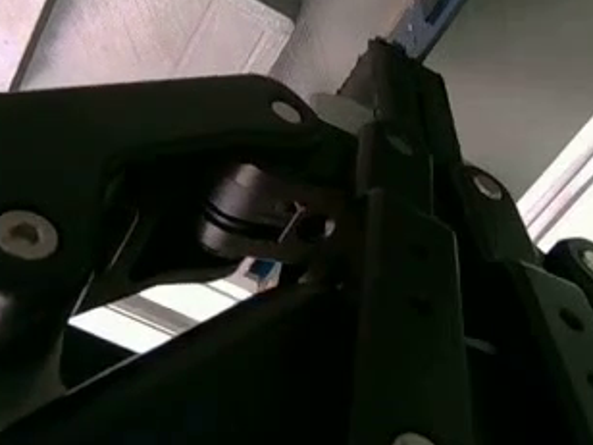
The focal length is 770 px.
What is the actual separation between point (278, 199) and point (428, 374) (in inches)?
1.59

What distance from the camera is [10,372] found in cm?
7.4

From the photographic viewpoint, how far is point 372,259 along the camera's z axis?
0.089m

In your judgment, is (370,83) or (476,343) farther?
(370,83)

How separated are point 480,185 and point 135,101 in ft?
0.196

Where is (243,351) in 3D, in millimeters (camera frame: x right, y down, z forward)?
(-5, 13, 78)

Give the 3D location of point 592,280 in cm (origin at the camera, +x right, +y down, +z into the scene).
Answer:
(4.5, 0.9, 11.6)

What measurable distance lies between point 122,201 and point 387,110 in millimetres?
55

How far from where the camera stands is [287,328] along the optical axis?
0.084 m

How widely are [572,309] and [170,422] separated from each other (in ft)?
0.181

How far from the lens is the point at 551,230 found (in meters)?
0.202

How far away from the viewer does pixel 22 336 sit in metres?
0.073

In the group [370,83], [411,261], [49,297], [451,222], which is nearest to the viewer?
[49,297]

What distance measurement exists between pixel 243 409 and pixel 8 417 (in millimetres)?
21

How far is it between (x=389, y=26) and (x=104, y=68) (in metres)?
0.066

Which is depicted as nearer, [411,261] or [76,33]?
[411,261]

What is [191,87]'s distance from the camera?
10.8 cm

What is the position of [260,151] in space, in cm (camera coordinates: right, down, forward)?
(-0.5, -1.0, 10.6)

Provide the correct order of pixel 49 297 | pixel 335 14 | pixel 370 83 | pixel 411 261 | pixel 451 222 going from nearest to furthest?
1. pixel 49 297
2. pixel 411 261
3. pixel 451 222
4. pixel 370 83
5. pixel 335 14

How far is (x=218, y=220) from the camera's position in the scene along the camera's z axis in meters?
0.110

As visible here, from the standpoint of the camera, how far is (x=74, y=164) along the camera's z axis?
0.085 metres

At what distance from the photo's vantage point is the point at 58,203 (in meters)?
0.080

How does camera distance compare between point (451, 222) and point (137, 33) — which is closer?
point (451, 222)
